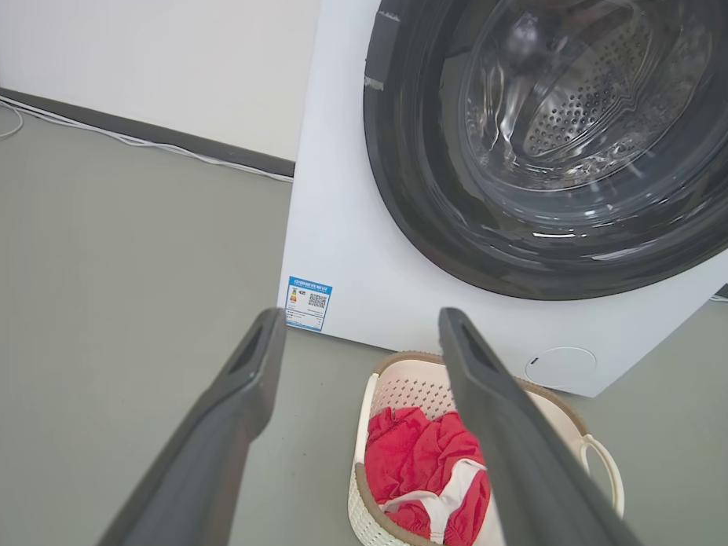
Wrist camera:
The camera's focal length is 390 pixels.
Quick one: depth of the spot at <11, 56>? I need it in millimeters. 989 millimeters.
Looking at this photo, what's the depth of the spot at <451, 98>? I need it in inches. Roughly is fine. 16 inches.
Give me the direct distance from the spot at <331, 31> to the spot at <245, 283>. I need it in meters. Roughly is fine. 0.51 meters.
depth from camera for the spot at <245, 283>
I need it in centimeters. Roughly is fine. 75 centimeters.
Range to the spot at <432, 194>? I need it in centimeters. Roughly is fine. 46 centimeters.
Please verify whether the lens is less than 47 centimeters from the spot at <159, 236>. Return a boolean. False
